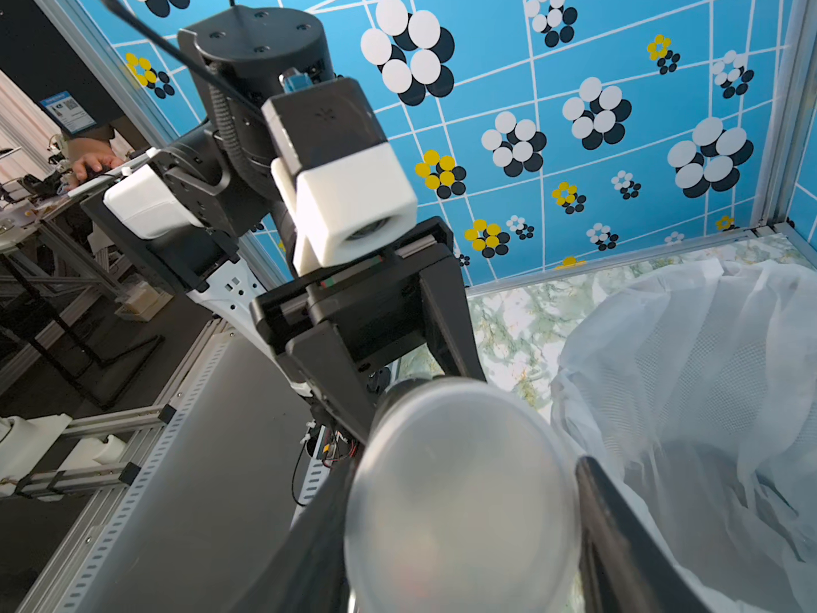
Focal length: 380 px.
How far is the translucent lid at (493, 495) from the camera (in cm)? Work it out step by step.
Real span ≈ 5.0 cm
Edges: (350, 495), (576, 495)
Apparent span = 576 - 350 = 226 px
Distance = focal length · real span / apparent span = 380 · 5.0 / 226 = 8.4 cm
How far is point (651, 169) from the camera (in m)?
0.667
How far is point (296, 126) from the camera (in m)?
0.107
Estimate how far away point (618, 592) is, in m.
0.066
